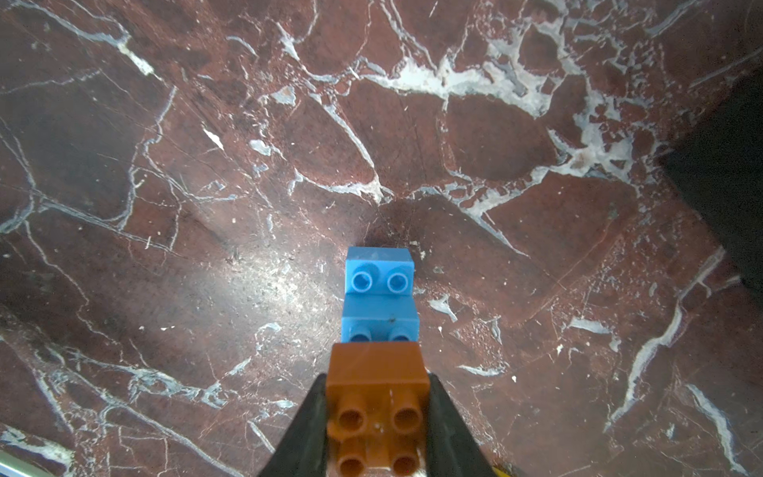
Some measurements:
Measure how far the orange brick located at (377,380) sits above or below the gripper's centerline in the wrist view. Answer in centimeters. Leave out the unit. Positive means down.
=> -1.6
